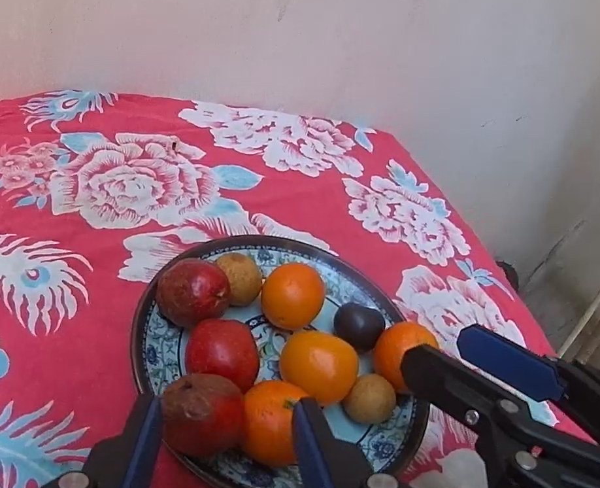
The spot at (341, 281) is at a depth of 23.3 cm.
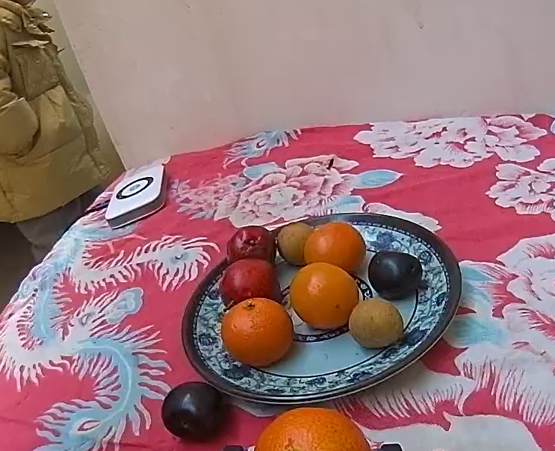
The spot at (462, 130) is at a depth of 40.4 cm.
